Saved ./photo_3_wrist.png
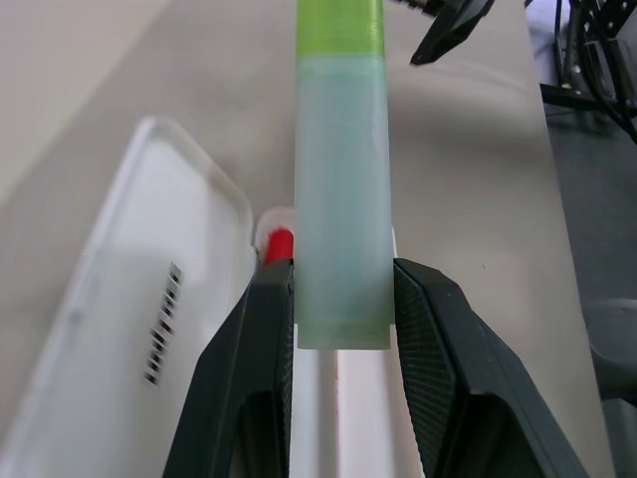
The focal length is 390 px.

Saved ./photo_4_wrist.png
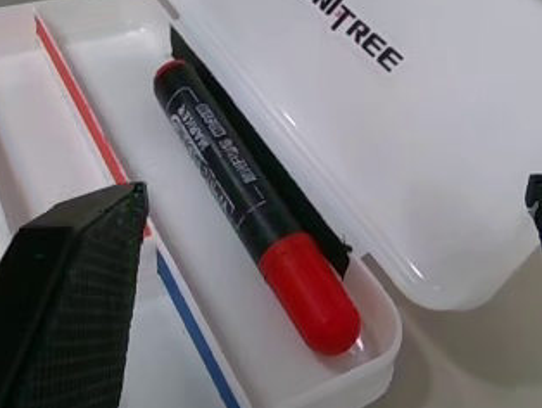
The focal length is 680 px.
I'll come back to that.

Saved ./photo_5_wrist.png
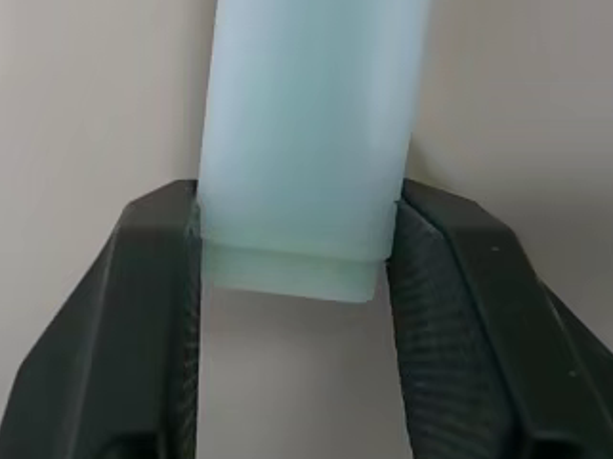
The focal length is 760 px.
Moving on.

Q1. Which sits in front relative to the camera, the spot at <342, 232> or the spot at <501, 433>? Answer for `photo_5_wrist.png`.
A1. Looks like the spot at <501, 433>.

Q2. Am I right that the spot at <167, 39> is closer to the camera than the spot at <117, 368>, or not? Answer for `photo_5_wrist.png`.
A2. no

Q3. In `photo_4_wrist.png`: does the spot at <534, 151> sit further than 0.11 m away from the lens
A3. yes

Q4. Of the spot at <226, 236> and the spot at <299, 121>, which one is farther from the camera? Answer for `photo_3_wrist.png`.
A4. It's the spot at <226, 236>.

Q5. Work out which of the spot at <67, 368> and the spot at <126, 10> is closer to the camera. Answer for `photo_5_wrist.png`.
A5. Looks like the spot at <67, 368>.

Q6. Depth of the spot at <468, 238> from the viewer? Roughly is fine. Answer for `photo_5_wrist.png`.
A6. Depth: 0.07 m.

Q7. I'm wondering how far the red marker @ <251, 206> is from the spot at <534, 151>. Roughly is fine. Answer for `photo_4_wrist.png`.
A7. Around 0.07 m.

